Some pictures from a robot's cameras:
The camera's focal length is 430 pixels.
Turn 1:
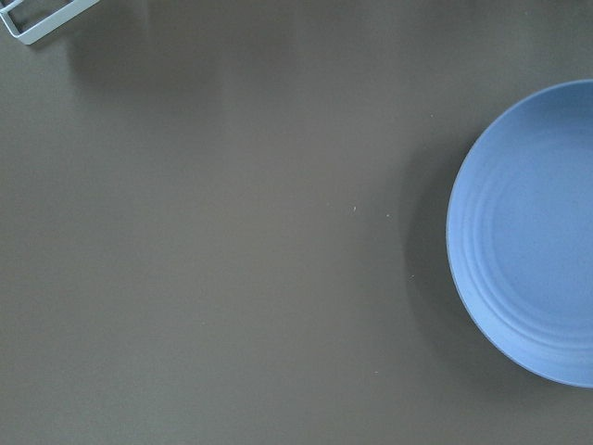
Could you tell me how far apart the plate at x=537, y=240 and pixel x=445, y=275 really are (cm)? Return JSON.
{"result_cm": 7.8}
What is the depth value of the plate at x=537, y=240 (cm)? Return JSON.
{"result_cm": 34.0}
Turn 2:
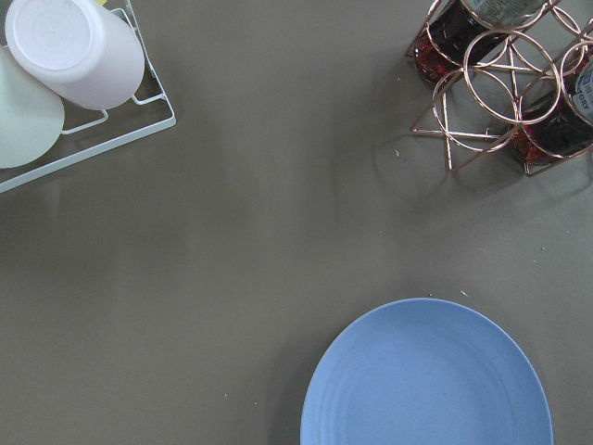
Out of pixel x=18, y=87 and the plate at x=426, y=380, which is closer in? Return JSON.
{"result": "pixel x=18, y=87"}
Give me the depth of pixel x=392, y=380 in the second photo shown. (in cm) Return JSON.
{"result_cm": 39.5}
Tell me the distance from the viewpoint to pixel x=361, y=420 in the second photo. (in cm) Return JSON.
{"result_cm": 38.4}
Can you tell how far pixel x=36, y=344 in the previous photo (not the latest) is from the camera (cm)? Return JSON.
{"result_cm": 34.5}
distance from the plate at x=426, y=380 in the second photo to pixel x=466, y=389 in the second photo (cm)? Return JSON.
{"result_cm": 3.8}
